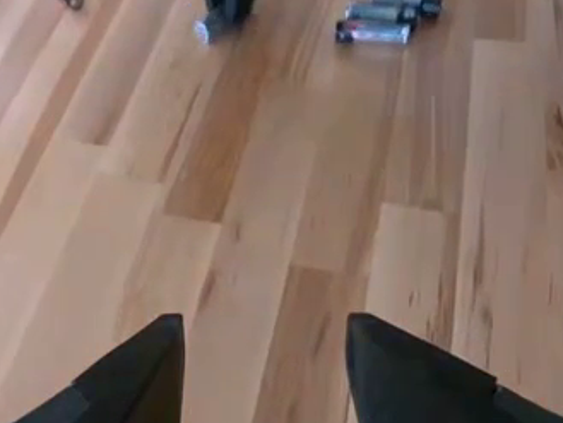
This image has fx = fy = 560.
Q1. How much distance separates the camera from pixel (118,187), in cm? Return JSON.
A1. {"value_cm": 34.3}

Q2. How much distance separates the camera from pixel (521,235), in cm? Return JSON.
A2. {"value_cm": 31.3}

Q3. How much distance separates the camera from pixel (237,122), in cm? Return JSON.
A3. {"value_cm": 36.7}

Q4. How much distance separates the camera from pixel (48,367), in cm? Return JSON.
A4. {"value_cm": 28.0}

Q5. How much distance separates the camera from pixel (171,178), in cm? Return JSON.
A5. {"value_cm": 34.4}

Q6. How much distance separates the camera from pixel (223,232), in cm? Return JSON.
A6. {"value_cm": 32.2}

